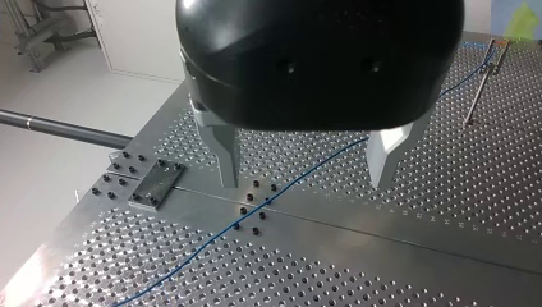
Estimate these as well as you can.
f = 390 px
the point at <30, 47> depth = 2.0 meters
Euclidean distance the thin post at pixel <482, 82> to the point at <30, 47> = 2.2 meters
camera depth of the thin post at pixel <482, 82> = 0.7 meters
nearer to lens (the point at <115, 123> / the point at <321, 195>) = the point at <321, 195>
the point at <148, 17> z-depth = 1.8 meters
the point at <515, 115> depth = 0.8 meters
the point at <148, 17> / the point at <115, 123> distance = 0.5 meters
